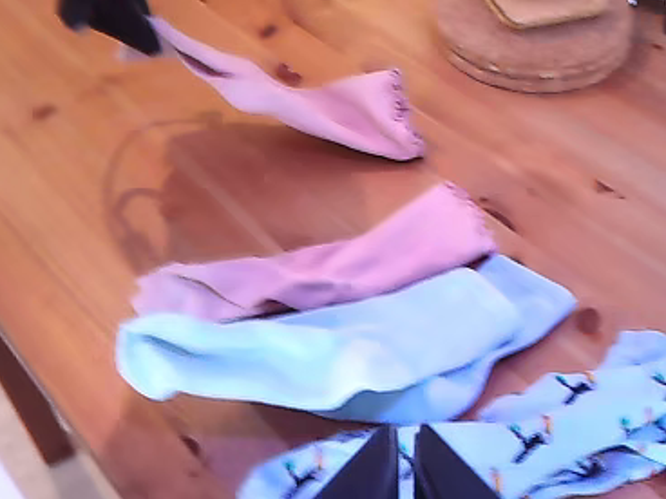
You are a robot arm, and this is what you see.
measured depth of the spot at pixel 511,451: 42.4 cm
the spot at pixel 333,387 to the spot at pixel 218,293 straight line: 12.8 cm
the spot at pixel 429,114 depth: 69.0 cm
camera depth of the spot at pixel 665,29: 77.3 cm
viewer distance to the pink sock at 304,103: 63.9 cm
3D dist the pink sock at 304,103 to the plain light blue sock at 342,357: 26.2 cm
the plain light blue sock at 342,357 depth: 44.2 cm
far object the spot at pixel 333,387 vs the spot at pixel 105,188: the spot at pixel 105,188
